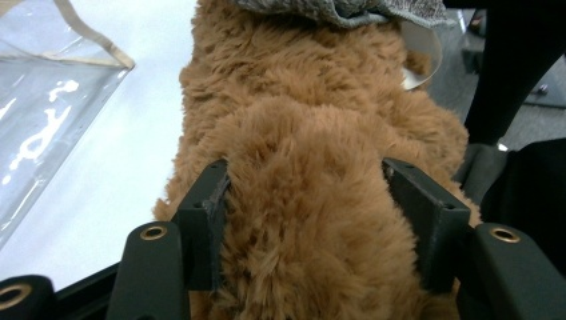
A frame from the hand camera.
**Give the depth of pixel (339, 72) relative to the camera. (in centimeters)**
13.9

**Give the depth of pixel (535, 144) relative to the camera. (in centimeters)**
31.2

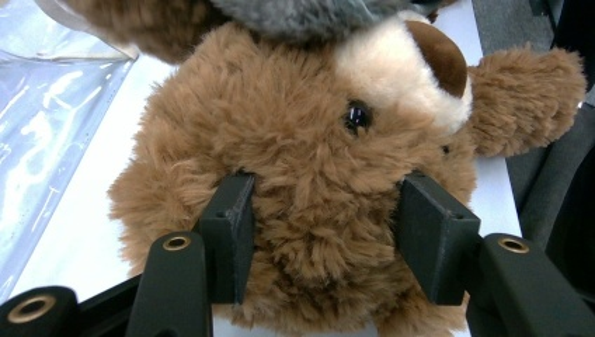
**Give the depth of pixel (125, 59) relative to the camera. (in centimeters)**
27.3

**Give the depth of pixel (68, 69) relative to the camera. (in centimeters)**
27.9

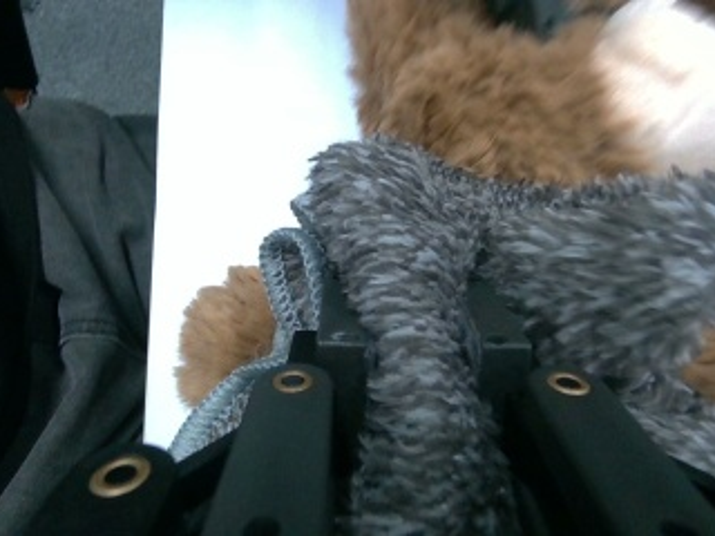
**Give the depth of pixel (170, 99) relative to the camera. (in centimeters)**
20.8

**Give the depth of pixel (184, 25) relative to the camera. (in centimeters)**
22.6

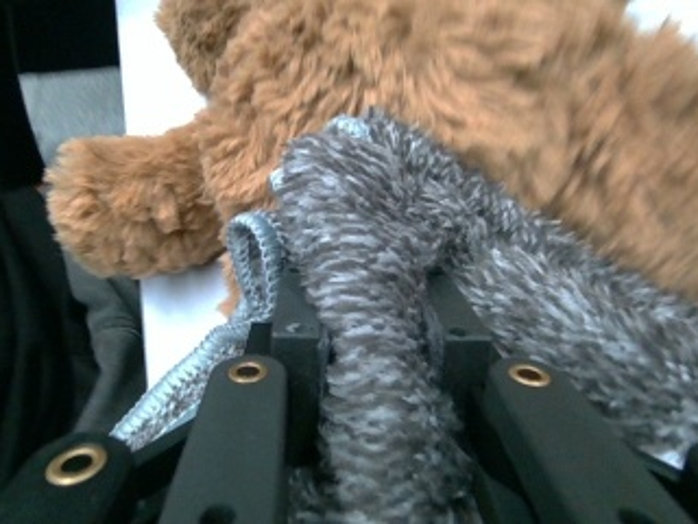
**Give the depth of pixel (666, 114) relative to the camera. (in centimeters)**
12.6

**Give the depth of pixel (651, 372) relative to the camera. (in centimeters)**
9.3

